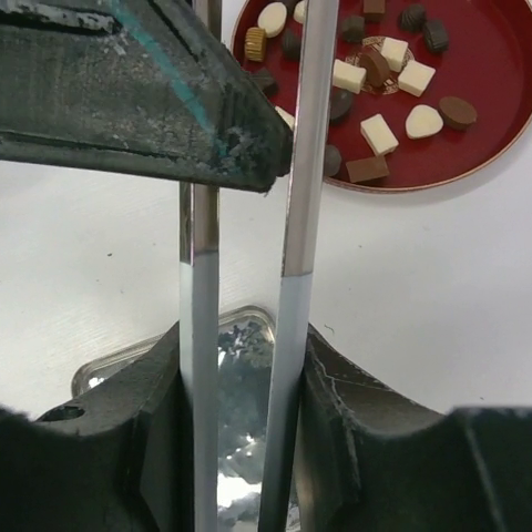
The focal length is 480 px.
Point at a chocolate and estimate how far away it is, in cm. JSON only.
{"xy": [459, 113], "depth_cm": 44.5}
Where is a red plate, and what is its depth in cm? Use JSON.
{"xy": [492, 63], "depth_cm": 47.3}
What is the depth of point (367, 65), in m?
0.470
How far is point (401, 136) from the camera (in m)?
0.460
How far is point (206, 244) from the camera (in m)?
0.096
